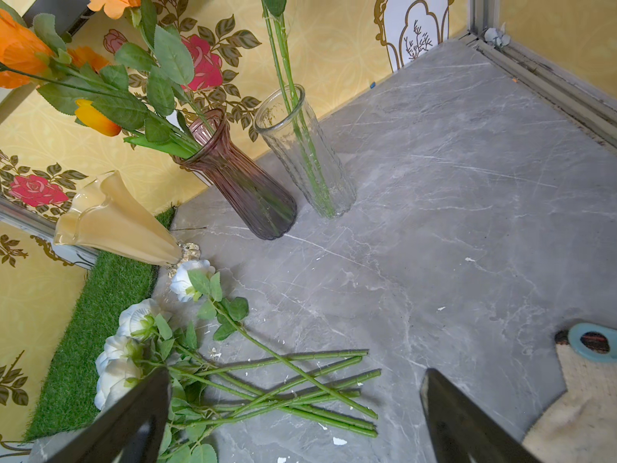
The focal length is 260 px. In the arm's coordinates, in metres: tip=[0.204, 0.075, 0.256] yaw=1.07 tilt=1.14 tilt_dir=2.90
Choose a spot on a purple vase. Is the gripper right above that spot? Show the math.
Purple vase: pixel (245, 191)
Spot straight below the gripper: (406, 413)
Error right in the image ~ -0.164 m
Error up in the image ~ 0.275 m
Image right, in the arm's axes = (cos(yaw), sin(yaw)) = (cos(1.07), sin(1.07)) = (0.480, 0.877)
Image up, in the arm's axes = (-sin(yaw), cos(yaw)) = (-0.877, 0.480)
Move = error right * image right + error up * image up = -0.164 * (0.480, 0.877) + 0.275 * (-0.877, 0.480) = (-0.320, -0.012) m
Goal = tip + move = (0.204, 0.075) + (-0.320, -0.012) = (-0.116, 0.063) m
Distance to move = sqrt((-0.320)**2 + (-0.012)**2) = 0.320 m
Lined up (within 0.02 m)? 0.320 >= 0.02, so no
